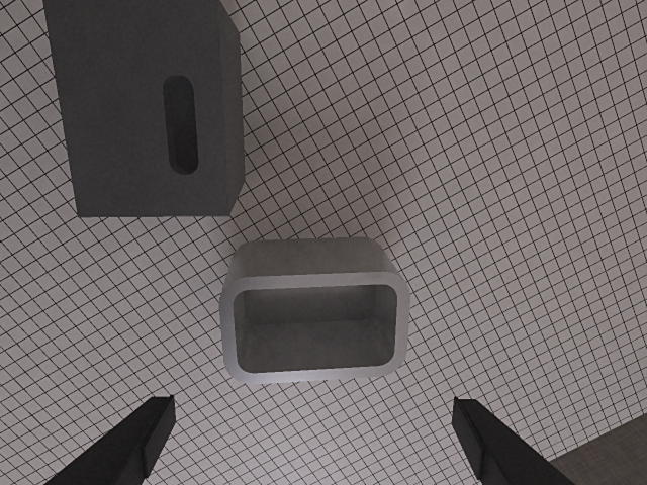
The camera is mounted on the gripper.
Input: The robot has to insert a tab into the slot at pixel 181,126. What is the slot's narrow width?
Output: 0.010 metres
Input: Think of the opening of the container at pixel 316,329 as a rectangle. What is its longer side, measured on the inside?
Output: 0.074 metres
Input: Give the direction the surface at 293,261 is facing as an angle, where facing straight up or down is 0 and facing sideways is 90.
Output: 90°
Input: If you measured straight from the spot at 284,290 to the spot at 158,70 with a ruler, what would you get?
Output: 0.136 metres
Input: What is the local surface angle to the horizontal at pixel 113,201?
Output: 0°
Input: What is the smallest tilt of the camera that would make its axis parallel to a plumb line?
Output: 19°
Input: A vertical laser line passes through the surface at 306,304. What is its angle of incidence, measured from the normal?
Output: 0°
